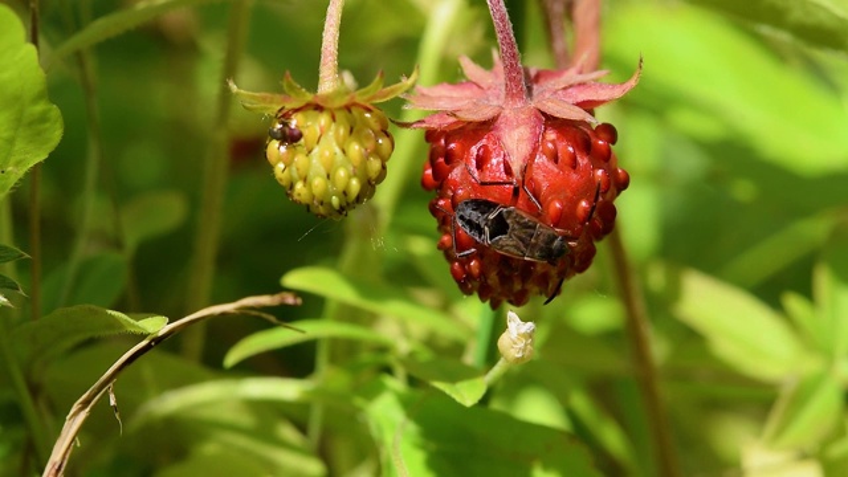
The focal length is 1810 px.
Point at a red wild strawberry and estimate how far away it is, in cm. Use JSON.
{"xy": [522, 171], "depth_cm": 10.1}
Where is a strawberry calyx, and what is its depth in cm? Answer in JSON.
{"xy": [514, 113], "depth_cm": 10.3}
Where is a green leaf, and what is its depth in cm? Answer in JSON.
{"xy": [374, 300], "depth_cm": 11.9}
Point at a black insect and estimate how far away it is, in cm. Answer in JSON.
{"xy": [509, 231], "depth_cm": 10.1}
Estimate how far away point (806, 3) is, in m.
0.12
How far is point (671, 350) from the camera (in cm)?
14.6
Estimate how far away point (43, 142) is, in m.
0.10
